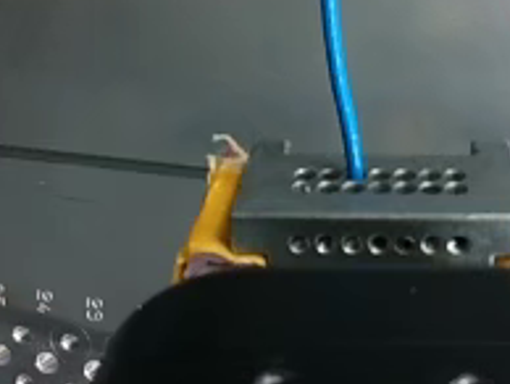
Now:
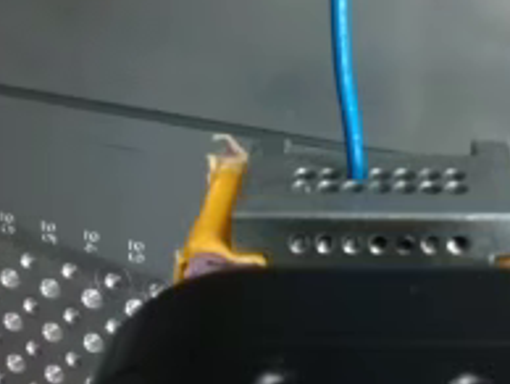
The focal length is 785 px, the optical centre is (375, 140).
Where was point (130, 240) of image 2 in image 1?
[87, 298]
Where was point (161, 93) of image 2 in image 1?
[119, 139]
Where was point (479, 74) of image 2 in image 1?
[458, 104]
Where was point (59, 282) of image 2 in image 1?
[9, 348]
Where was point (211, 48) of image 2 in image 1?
[173, 89]
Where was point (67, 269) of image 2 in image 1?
[18, 333]
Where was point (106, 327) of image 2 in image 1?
out of view
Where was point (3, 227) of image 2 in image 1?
out of view
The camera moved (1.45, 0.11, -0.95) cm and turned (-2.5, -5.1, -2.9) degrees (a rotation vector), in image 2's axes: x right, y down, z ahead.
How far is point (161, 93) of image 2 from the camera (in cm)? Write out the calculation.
Same point in image 1: (119, 139)
Lens distortion: small
Corrected for the turn = (119, 139) rotated by (2.5, 5.1, 2.9) degrees = (195, 94)
Shift in x = 195 - 161 = 34 px
Pixels from centre = 195 - 375 = -180 px
Depth = (focal length · move right - pixels from centre · move ahead) / shift = (785 · 1.45 - (-180) · (-0.95)) / 34 = (1138.25 - 171) / 34 = 967.25 / 34 = 28.4 cm
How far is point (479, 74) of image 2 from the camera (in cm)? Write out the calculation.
Same point in image 1: (458, 104)
Lens distortion: small
Corrected for the turn = (458, 104) rotated by (2.5, 5.1, 2.9) degrees = (532, 75)
Shift in x = 532 - 479 = 53 px
Pixels from centre = 532 - 375 = 157 px
Depth = (focal length · move right - pixels from centre · move ahead) / shift = (785 · 1.45 - 157 · (-0.95)) / 53 = (1138.25 - (-149.15)) / 53 = 1287.4 / 53 = 24.3 cm
